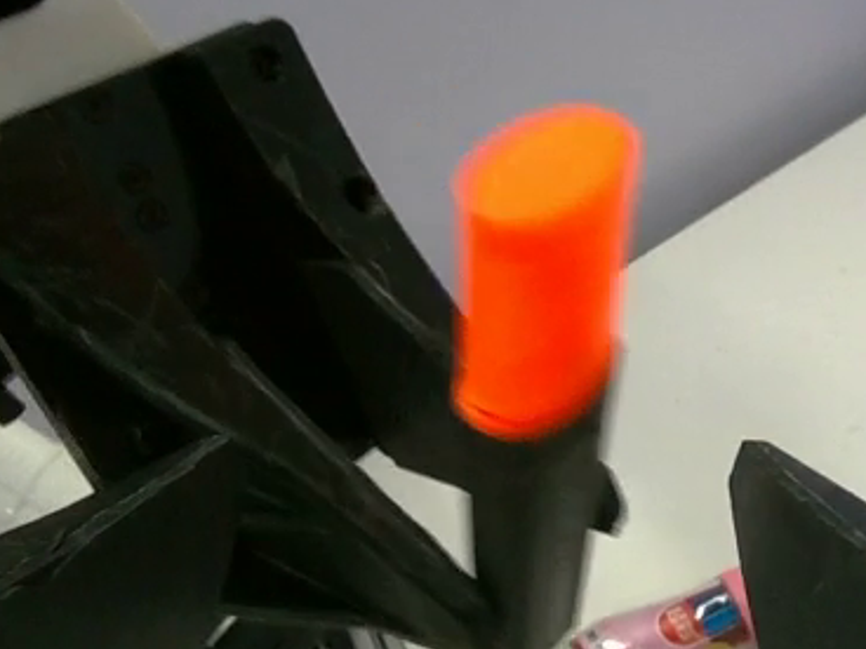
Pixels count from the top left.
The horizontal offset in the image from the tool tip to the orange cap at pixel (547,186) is 1 cm right.
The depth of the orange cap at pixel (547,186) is 11 cm.
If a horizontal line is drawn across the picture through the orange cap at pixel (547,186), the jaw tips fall below it.
